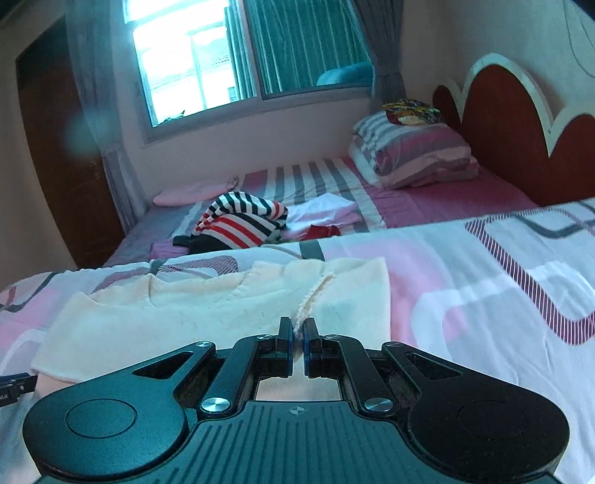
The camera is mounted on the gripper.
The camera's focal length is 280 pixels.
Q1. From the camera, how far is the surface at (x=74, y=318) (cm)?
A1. 29.9 centimetres.

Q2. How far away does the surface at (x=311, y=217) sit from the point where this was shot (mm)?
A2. 966 millimetres.

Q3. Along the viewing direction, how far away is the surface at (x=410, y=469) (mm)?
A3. 35 millimetres.

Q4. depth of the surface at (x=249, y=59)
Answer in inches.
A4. 56.9 inches.

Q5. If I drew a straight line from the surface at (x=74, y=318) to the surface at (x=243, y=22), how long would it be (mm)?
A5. 1911 millimetres.

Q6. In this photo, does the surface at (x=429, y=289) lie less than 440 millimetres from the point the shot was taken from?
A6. Yes.

